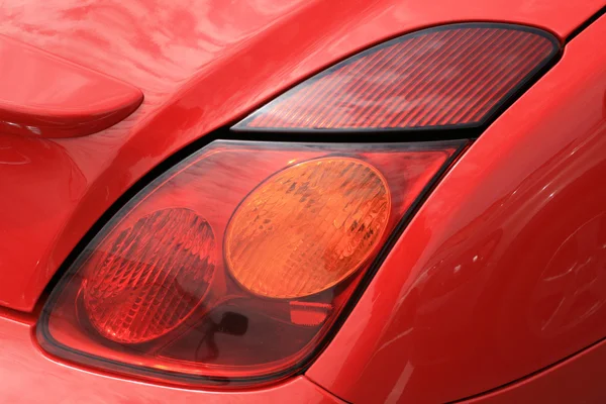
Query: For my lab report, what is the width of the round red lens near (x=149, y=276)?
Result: I'd put it at 12.1 centimeters.
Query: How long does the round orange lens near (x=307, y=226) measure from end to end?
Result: About 13.4 centimeters.
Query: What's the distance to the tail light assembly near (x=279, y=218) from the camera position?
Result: About 72.3 centimeters.
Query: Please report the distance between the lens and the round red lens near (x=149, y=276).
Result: Somewhere near 74.4 centimeters.
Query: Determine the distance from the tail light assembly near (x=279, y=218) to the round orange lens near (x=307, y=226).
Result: 2.3 centimeters
